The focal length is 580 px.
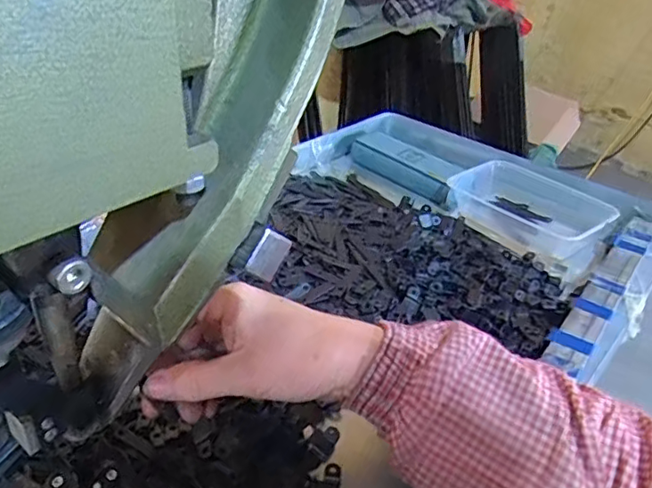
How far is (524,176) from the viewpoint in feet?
2.288

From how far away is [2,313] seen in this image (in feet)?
0.578

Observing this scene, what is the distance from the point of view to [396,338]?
326 millimetres

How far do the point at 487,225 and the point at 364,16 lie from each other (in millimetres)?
968

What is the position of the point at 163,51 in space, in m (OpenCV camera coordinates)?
(-0.048, -0.057, 0.171)

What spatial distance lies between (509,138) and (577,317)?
4.926ft

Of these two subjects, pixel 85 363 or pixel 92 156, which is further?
pixel 85 363

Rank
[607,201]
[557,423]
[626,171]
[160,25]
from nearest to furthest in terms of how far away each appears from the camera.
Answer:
[160,25] → [557,423] → [607,201] → [626,171]

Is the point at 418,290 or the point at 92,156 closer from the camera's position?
the point at 92,156

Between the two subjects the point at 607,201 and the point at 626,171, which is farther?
the point at 626,171

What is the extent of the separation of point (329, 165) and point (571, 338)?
0.372 m

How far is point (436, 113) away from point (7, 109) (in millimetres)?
1628

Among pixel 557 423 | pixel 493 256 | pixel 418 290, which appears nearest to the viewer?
pixel 557 423

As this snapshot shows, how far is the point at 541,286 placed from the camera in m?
0.537

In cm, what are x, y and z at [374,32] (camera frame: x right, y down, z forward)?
(12.3, -53.7, 146.5)

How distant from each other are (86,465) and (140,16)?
287mm

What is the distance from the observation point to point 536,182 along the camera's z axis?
694 millimetres

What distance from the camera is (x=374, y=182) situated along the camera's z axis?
0.708 metres

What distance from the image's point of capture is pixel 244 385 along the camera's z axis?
1.028 feet

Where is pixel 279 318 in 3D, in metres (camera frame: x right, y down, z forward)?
(-0.025, 0.040, 0.312)

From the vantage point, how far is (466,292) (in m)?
0.519

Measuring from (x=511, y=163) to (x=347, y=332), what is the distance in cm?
45.5

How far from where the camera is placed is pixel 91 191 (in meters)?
0.173
